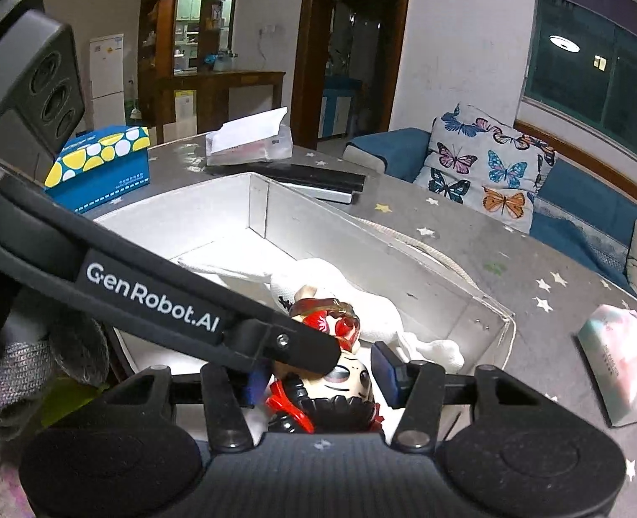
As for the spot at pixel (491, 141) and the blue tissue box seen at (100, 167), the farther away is the spot at pixel (491, 141).
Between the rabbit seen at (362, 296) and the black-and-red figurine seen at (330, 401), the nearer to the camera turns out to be the black-and-red figurine.
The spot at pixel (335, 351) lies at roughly 12.6 cm from the camera.
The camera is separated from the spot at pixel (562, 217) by 131.5 cm.
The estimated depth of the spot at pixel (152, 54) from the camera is 312.6 cm.
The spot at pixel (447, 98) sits 165.2 cm from the camera.
